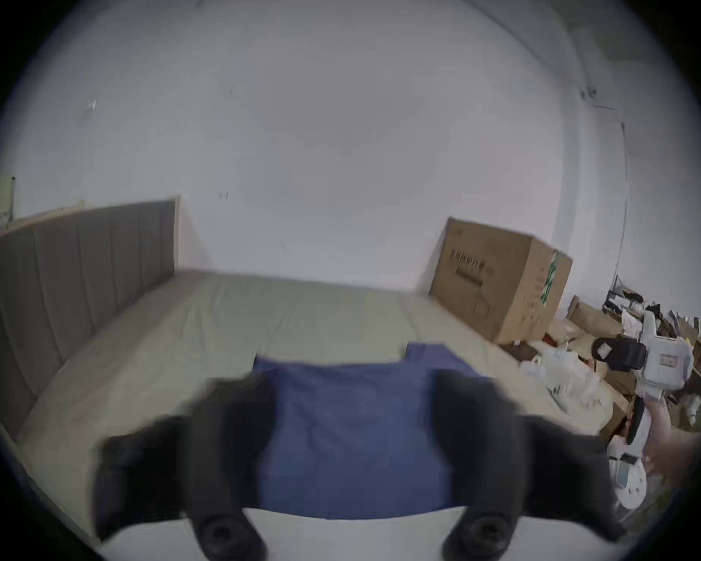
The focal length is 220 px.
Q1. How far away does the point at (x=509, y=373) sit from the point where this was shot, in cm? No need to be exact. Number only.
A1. 60

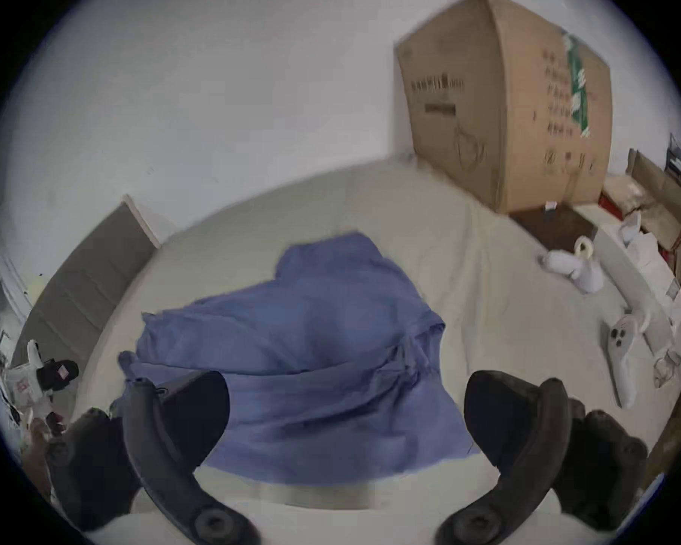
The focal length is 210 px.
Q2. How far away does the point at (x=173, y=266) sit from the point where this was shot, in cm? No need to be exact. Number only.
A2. 63

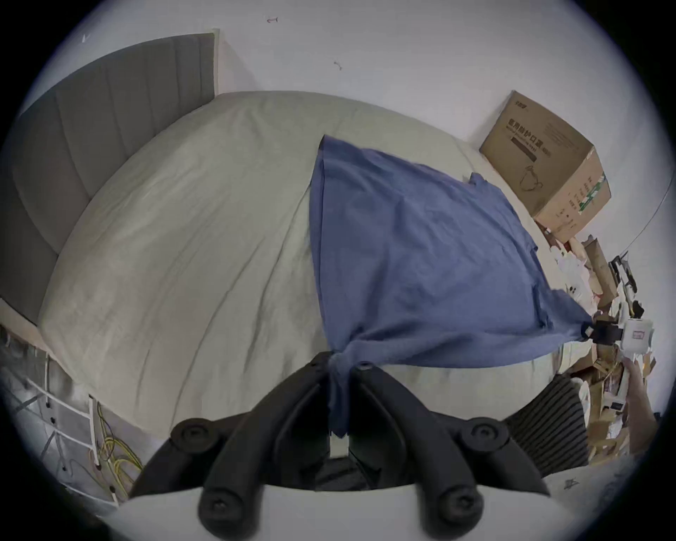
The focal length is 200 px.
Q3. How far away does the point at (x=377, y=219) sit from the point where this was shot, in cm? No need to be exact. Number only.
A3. 29

